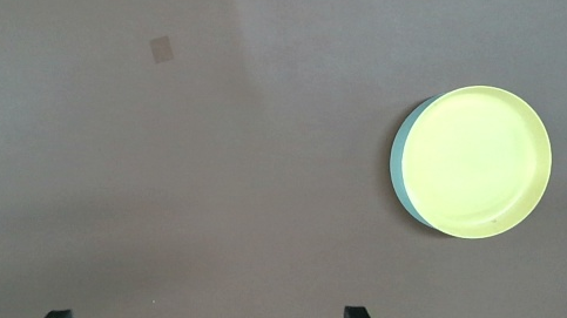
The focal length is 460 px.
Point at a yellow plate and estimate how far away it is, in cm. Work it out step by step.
Pixel: (474, 151)
Opposite edges: (393, 182), (548, 144)
Apparent size = √((548 − 393)² + (182 − 144)²) = 160 px
Physical size ≈ 19.6 cm
Depth = focal length × physical size ÷ apparent size = 460 × 19.6 ÷ 160 = 56.4 cm
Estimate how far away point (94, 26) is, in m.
0.55
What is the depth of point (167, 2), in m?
0.55
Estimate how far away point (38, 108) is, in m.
0.56
